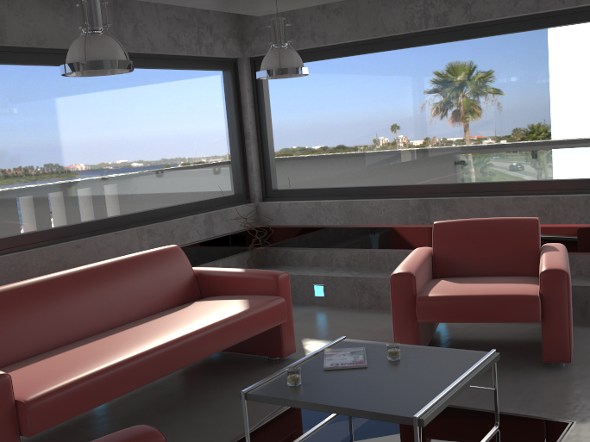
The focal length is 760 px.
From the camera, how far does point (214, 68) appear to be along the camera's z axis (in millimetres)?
7616

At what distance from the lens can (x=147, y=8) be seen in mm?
6714

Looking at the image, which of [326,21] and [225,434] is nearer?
[225,434]

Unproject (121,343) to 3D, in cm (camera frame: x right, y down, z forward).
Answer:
(-103, 73, 453)

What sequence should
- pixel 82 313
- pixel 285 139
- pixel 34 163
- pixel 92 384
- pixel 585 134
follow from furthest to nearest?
pixel 285 139
pixel 585 134
pixel 34 163
pixel 82 313
pixel 92 384

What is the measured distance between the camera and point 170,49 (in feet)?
22.8

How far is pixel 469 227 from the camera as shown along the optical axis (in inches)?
231

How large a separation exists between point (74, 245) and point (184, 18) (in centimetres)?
244

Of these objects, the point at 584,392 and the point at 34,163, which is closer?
the point at 584,392

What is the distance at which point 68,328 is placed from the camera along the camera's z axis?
4.85 m

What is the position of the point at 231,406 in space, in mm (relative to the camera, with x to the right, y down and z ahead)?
(-399, 1167, 4789)

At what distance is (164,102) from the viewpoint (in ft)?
23.3

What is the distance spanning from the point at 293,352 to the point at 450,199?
2.16 metres

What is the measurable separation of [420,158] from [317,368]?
354cm

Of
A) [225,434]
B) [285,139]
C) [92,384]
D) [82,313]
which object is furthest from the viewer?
[285,139]

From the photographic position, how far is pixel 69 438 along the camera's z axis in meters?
4.48

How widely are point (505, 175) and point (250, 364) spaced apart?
9.30 ft

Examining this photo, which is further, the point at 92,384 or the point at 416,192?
the point at 416,192

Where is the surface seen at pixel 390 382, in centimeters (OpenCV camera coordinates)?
(47, 79, 372)

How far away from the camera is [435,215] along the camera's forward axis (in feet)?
22.8

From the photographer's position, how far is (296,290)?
7434mm

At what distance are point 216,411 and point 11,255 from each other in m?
1.99

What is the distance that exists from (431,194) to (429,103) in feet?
2.71
